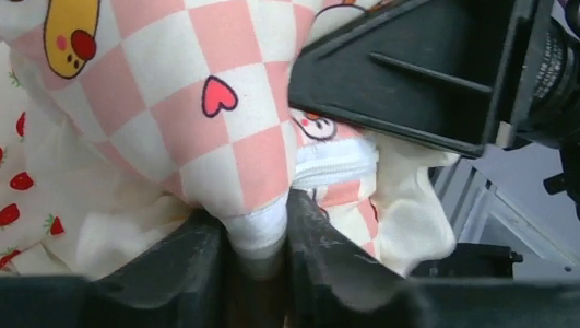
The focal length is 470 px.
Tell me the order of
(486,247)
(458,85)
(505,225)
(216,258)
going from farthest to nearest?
(505,225) → (486,247) → (458,85) → (216,258)

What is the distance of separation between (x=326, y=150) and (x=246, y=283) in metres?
0.048

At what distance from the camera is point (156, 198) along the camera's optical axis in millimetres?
122

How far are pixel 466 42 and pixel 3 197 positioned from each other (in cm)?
27.5

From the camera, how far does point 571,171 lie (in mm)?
258

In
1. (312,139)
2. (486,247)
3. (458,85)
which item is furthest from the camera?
(486,247)

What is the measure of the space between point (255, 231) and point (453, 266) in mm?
364

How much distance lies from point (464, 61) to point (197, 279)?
134mm

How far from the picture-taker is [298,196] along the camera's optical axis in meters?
0.131

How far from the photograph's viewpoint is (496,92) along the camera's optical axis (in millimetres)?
167

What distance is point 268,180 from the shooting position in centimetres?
10.6

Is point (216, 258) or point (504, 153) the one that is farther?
point (504, 153)

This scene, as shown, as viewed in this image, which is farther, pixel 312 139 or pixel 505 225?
pixel 505 225

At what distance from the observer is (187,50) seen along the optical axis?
0.098 meters

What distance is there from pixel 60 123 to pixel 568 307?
0.403 feet

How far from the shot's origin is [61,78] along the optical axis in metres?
0.106

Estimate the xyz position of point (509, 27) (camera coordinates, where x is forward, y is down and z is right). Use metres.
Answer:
(0.165, -0.048, 0.077)

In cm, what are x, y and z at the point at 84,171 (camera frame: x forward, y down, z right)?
(12.5, 0.2, -5.6)

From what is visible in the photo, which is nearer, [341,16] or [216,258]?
[216,258]

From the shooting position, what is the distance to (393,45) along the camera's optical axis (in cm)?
15.3

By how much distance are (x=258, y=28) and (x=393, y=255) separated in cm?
9.7

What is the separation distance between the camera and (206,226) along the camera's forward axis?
0.105 meters

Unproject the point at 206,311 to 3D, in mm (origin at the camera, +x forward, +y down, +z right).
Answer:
(74, 23, -13)
